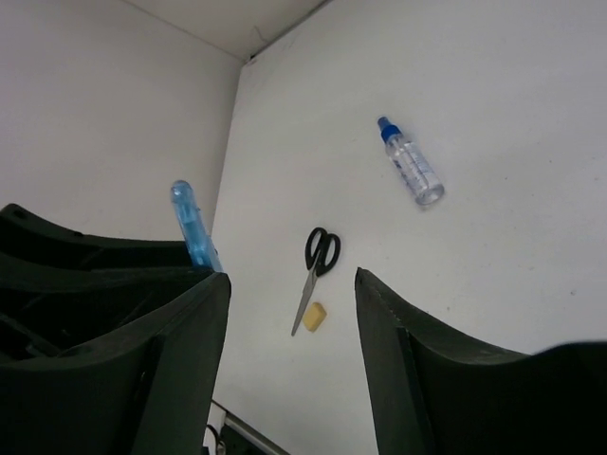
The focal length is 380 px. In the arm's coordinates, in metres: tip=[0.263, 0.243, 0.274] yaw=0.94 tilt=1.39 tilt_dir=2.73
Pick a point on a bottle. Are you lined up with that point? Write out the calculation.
Bottle: at (403, 152)
Spot straight below the gripper: (541, 332)
Error right in the picture ≈ -0.084 m
Error up in the picture ≈ 0.206 m
Picture right, in the arm's axes = (cos(yaw), sin(yaw)) = (cos(0.94), sin(0.94)) = (0.590, 0.808)
Picture up, in the arm's axes = (-sin(yaw), cos(yaw)) = (-0.808, 0.590)
Move = error right × picture right + error up × picture up = -0.084 × (0.590, 0.808) + 0.206 × (-0.808, 0.590) = (-0.216, 0.054) m
Goal = tip + move = (0.263, 0.243) + (-0.216, 0.054) = (0.047, 0.297) m
Length of the move = √((-0.216)² + 0.054²) = 0.223 m
Lined up (within 0.02 m)? 0.223 ≥ 0.02, so no
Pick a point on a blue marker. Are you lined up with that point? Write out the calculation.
Blue marker: at (203, 253)
Spot straight below the gripper: (541, 332)
Error right in the picture ≈ -0.079 m
Error up in the picture ≈ 0.033 m
Picture right, in the arm's axes = (cos(yaw), sin(yaw)) = (cos(0.94), sin(0.94)) = (0.590, 0.808)
Picture up, in the arm's axes = (-sin(yaw), cos(yaw)) = (-0.808, 0.590)
Move = error right × picture right + error up × picture up = -0.079 × (0.590, 0.808) + 0.033 × (-0.808, 0.590) = (-0.073, -0.044) m
Goal = tip + move = (0.263, 0.243) + (-0.073, -0.044) = (0.190, 0.199) m
Length of the move = √((-0.073)² + (-0.044)²) = 0.085 m
Lined up (within 0.02 m)? 0.085 ≥ 0.02, so no
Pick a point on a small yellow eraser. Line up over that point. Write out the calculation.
Small yellow eraser: at (315, 315)
Spot straight below the gripper: (541, 332)
Error right in the picture ≈ -0.251 m
Error up in the picture ≈ 0.052 m
Picture right, in the arm's axes = (cos(yaw), sin(yaw)) = (cos(0.94), sin(0.94)) = (0.590, 0.808)
Picture up, in the arm's axes = (-sin(yaw), cos(yaw)) = (-0.808, 0.590)
Move = error right × picture right + error up × picture up = -0.251 × (0.590, 0.808) + 0.052 × (-0.808, 0.590) = (-0.190, -0.172) m
Goal = tip + move = (0.263, 0.243) + (-0.190, -0.172) = (0.073, 0.071) m
Length of the move = √((-0.190)² + (-0.172)²) = 0.256 m
Lined up before the move (within 0.02 m)? 0.256 ≥ 0.02, so no
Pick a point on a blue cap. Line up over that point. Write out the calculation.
Blue cap: at (389, 130)
Spot straight below the gripper: (541, 332)
Error right in the picture ≈ -0.092 m
Error up in the picture ≈ 0.236 m
Picture right, in the arm's axes = (cos(yaw), sin(yaw)) = (cos(0.94), sin(0.94)) = (0.590, 0.808)
Picture up, in the arm's axes = (-sin(yaw), cos(yaw)) = (-0.808, 0.590)
Move = error right × picture right + error up × picture up = -0.092 × (0.590, 0.808) + 0.236 × (-0.808, 0.590) = (-0.245, 0.065) m
Goal = tip + move = (0.263, 0.243) + (-0.245, 0.065) = (0.018, 0.308) m
Length of the move = √((-0.245)² + 0.065²) = 0.253 m
Lined up before the move (within 0.02 m)? 0.253 ≥ 0.02, so no
